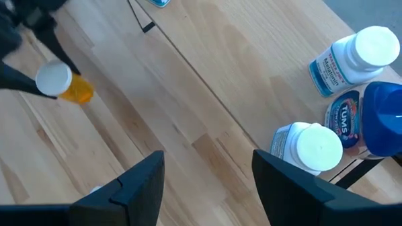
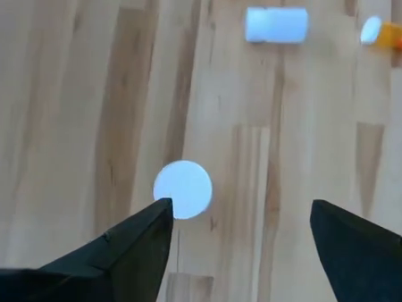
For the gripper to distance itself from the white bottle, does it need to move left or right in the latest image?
left
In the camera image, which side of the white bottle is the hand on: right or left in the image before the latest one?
left
